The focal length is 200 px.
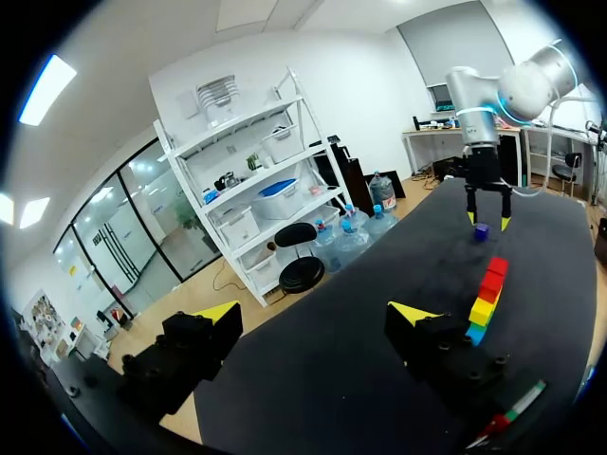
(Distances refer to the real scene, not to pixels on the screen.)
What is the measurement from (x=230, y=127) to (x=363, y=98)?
1.74 metres

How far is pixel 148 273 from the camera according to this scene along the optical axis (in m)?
2.55

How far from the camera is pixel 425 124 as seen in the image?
2156 mm

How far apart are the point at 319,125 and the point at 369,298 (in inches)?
57.60

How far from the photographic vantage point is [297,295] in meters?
1.64

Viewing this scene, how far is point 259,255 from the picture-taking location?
5.399ft

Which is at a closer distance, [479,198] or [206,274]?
[479,198]

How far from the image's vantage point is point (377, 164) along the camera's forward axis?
2458 mm

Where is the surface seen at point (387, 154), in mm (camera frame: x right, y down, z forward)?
(1026, -1054, 2468)

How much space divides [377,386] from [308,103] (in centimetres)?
172.4

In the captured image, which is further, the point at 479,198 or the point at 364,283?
the point at 479,198

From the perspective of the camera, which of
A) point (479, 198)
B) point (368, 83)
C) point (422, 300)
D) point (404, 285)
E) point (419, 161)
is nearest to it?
point (422, 300)

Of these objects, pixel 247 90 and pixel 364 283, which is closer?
pixel 364 283

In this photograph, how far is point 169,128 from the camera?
4.301 feet

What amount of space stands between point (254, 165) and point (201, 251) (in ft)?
7.50

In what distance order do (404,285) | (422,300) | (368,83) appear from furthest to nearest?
(368,83) > (404,285) > (422,300)

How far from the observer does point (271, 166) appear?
150.4 centimetres

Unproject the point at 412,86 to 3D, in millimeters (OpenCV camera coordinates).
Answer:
(1509, -2203, 2156)

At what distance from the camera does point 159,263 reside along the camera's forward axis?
8.680 ft

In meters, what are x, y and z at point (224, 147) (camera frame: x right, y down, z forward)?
(-0.834, -0.795, 1.634)

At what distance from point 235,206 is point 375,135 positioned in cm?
191.8

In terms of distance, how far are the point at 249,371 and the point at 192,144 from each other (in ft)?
4.58

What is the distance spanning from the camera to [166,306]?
2.34 meters
